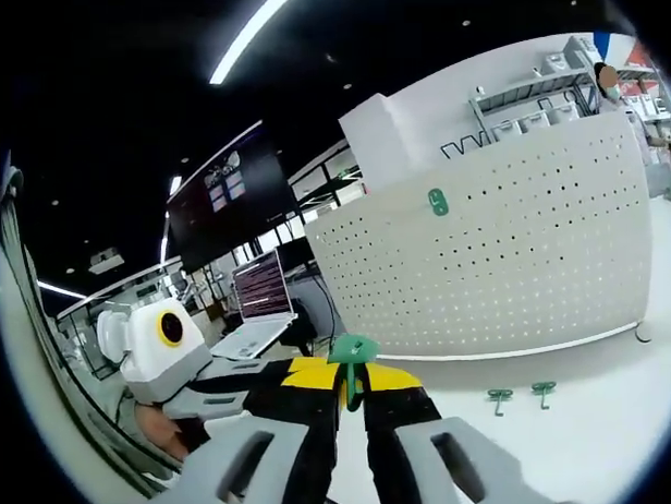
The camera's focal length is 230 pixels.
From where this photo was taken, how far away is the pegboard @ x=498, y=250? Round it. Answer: around 29 centimeters
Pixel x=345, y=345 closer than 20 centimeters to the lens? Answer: yes
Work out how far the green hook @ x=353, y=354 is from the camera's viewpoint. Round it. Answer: around 11 centimeters
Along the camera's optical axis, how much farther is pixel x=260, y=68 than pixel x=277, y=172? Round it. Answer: around 99 centimeters
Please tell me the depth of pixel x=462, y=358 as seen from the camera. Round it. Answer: around 38 centimeters
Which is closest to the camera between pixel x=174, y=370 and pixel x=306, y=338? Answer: pixel x=174, y=370
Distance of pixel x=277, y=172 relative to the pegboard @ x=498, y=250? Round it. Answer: around 61 centimeters
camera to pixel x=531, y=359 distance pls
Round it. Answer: around 27 centimeters
